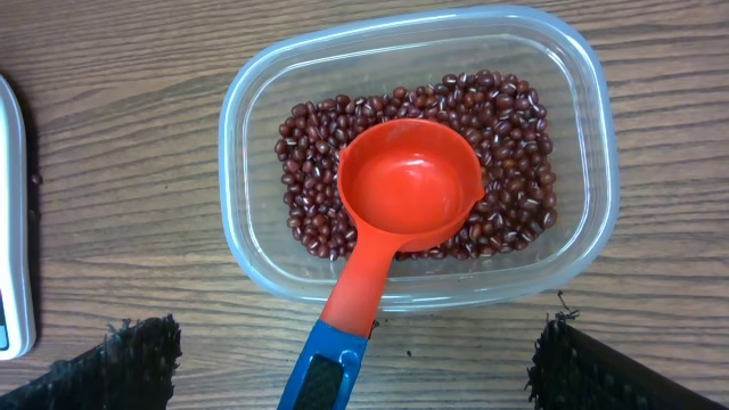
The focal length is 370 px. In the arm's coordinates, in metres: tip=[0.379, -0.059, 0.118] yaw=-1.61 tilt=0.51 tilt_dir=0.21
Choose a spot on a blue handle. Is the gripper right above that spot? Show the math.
Blue handle: pixel (322, 367)
Going straight down, the gripper lands at: (377, 304)
Gap right in the image ≈ -0.018 m
Gap up in the image ≈ -0.021 m
Image right, in the arm's axes = (cos(yaw), sin(yaw)) = (cos(-1.61), sin(-1.61)) = (-0.039, -0.999)
Image up, in the arm's axes = (-sin(yaw), cos(yaw)) = (0.999, -0.039)
Move = gap right · image right + gap up · image up = -0.018 · (-0.039, -0.999) + (-0.021) · (0.999, -0.039) = (-0.020, 0.019) m
Goal = tip + move = (0.379, -0.059) + (-0.020, 0.019) = (0.359, -0.040) m
Length of the move = √((-0.020)² + 0.019²) = 0.028 m
Lined up (within 0.02 m)? 0.028 ≥ 0.02, so no
